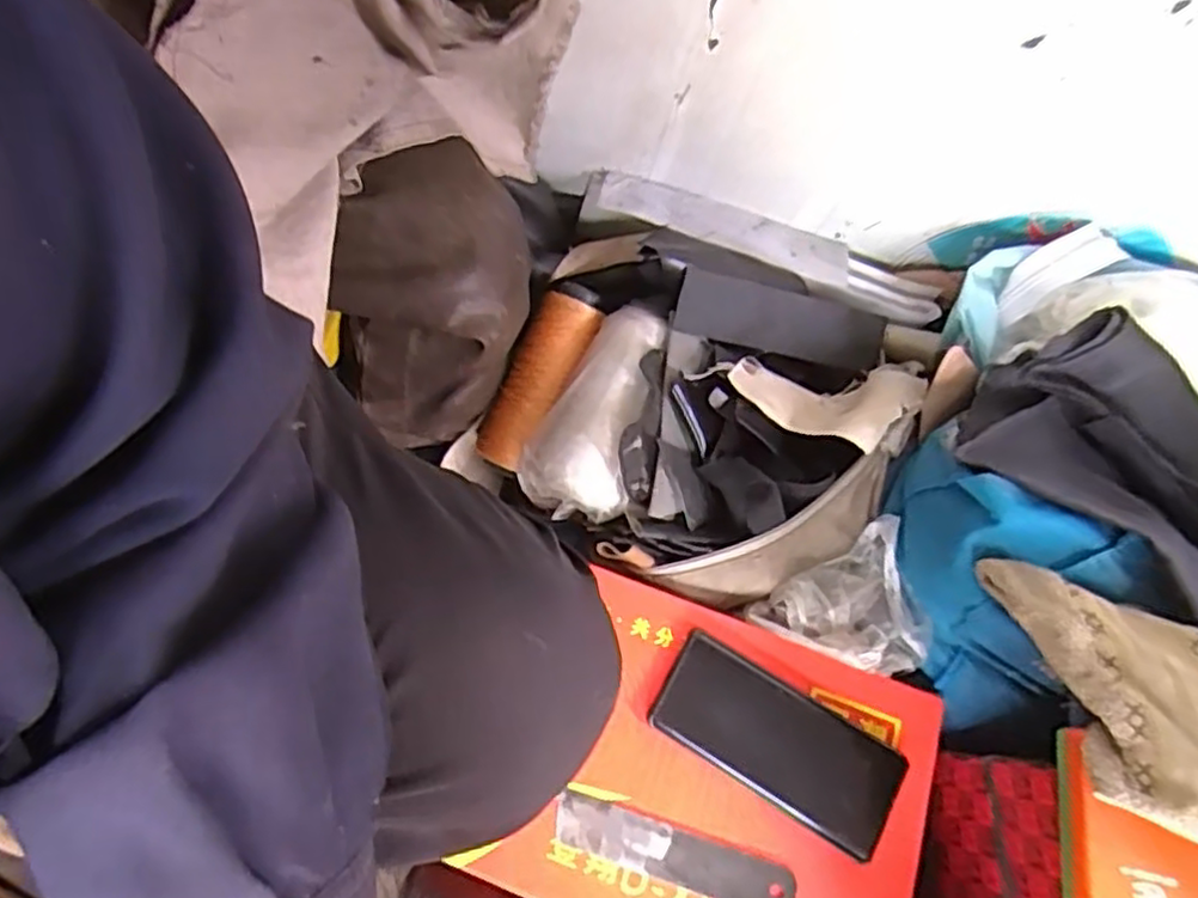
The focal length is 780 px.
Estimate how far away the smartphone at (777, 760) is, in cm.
54.6
